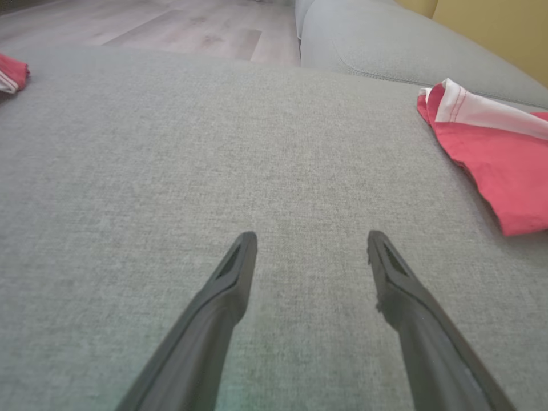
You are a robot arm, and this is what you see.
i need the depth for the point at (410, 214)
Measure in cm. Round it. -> 15 centimetres
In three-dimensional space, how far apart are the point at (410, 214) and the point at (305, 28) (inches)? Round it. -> 53 inches
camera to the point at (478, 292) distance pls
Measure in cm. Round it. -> 12 centimetres
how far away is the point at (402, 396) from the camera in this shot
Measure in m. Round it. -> 0.09 metres
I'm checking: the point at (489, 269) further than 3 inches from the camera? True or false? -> True
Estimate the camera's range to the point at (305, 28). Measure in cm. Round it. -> 125 centimetres
